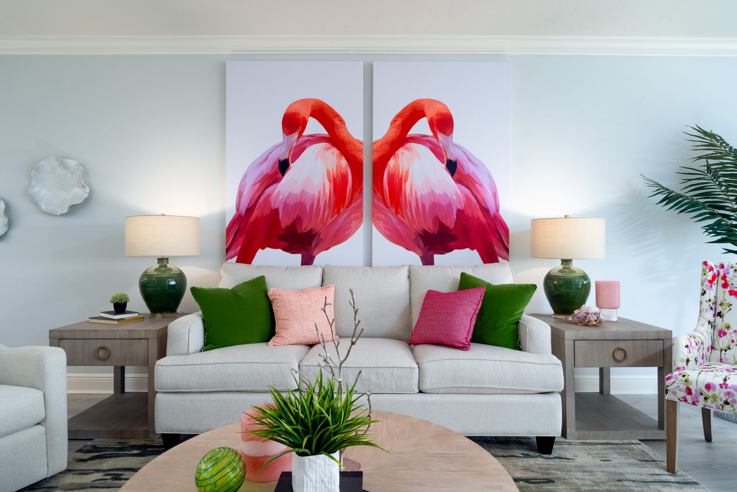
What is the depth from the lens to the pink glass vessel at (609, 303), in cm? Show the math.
Edge pixels: (607, 280), (608, 321)
Actual span parallel to the image plane ≈ 25.3 cm
Span in pixels = √((608 - 607)² + (321 - 280)²) = 41 px
Focal length ≈ 400 px
Depth = focal length · actual span / span in pixels = 400 · 25.3 / 41 = 246.8 cm
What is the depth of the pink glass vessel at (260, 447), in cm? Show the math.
Edge pixels: (252, 408), (252, 481)
Actual span parallel to the image plane ≈ 19.1 cm
Span in pixels = 481 - 408 = 73 px
Depth = focal length · actual span / span in pixels = 400 · 19.1 / 73 = 104.7 cm
